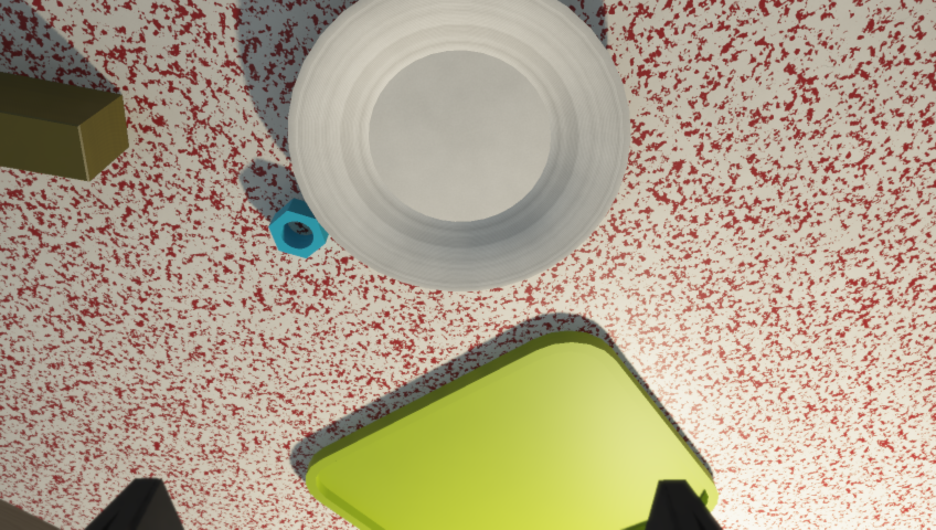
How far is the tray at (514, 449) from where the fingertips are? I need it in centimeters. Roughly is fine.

It measures 33 cm.

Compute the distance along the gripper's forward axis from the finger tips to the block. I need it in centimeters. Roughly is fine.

About 17 cm, forward only.

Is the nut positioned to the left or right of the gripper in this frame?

Left, as far as I can tell.

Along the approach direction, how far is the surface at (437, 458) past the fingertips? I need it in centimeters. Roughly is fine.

Approx. 22 cm.

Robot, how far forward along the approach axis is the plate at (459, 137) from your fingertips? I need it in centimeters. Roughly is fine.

21 cm forward.

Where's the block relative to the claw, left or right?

Should be left.

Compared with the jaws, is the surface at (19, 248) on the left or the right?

Left, as far as I can tell.

